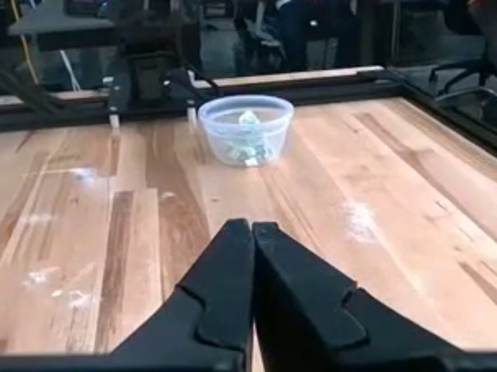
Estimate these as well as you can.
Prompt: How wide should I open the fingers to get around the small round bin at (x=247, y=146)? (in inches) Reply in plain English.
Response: Something like 3.4 inches.

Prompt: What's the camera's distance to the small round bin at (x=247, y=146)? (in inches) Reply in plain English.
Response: Depth: 22.2 inches.

